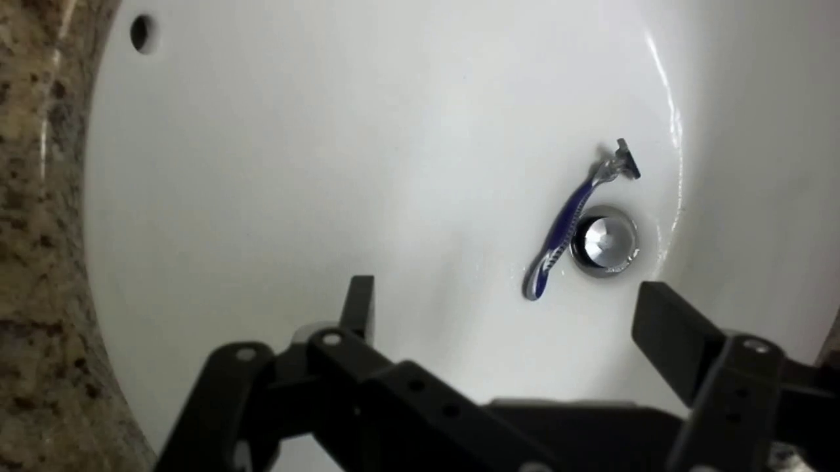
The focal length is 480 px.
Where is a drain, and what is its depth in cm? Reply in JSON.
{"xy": [605, 241], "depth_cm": 34.2}
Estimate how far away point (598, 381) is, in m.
0.338
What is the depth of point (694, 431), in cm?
7.9
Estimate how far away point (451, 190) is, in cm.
32.6
